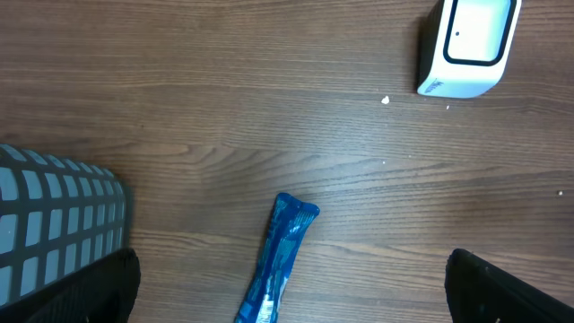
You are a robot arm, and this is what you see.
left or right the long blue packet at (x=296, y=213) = right
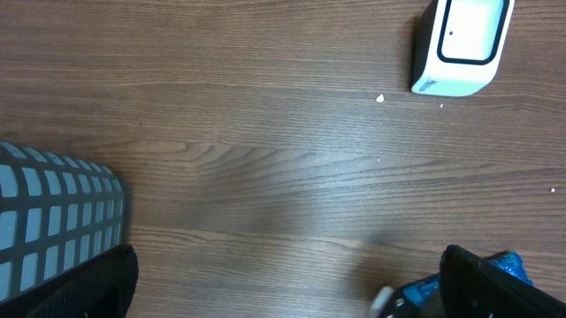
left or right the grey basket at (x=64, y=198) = left
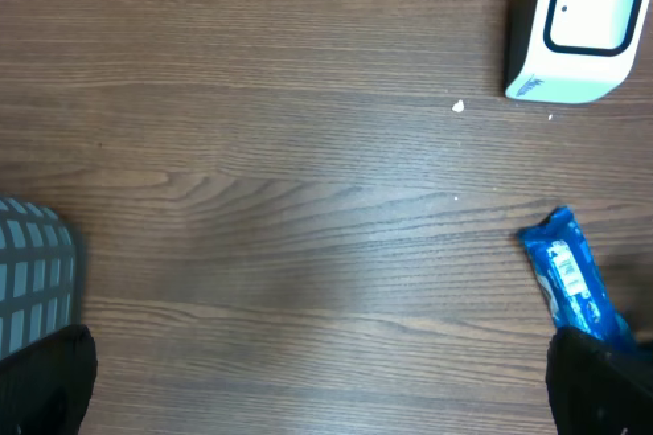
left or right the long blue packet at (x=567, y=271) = right
